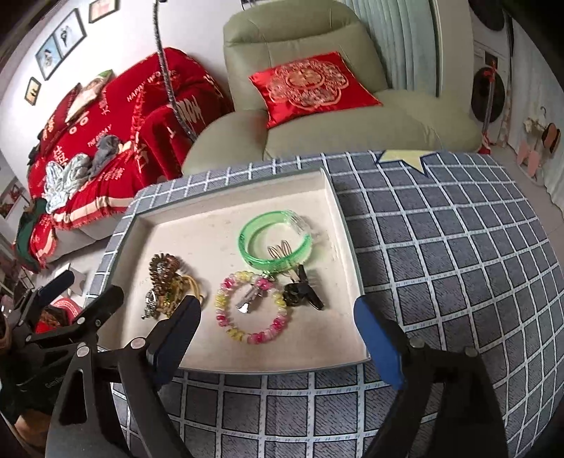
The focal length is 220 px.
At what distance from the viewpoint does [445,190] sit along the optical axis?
8.71 inches

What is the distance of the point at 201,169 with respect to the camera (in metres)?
0.53

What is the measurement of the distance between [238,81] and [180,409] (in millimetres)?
1143

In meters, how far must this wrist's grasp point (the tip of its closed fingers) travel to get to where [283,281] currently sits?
0.07

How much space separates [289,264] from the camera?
0.20 meters

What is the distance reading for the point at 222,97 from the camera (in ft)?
3.77

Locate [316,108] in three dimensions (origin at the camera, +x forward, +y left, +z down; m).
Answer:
(0.609, -0.131, -0.433)

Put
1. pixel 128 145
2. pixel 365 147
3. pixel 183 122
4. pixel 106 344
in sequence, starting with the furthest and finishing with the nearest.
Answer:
pixel 128 145, pixel 183 122, pixel 365 147, pixel 106 344

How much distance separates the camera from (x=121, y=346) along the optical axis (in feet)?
0.63

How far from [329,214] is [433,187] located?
157 mm

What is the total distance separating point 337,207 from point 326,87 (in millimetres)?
658

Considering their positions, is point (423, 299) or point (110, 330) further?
point (110, 330)

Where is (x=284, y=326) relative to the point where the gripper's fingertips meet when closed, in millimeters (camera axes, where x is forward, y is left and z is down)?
(47, -6, 37)

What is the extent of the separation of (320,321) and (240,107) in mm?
1039

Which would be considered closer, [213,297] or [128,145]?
[213,297]

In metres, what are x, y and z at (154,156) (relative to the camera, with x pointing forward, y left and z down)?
(0.700, 0.469, -0.326)

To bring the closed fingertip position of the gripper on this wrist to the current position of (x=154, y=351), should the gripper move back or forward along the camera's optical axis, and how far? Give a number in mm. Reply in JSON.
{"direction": "back", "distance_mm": 64}

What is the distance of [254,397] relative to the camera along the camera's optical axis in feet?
0.47

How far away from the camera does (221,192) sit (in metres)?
0.27

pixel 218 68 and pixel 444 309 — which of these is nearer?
pixel 444 309

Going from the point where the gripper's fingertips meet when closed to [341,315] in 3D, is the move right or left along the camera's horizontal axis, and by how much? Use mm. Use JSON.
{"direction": "right", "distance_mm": 54}

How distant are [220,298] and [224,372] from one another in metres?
0.08

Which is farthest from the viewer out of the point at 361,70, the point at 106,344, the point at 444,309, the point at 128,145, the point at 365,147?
the point at 128,145

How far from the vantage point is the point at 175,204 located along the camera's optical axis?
0.910 ft

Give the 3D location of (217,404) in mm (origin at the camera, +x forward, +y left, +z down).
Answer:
(145, 51, 143)

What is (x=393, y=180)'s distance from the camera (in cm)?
25.2

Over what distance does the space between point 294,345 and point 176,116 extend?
812 mm
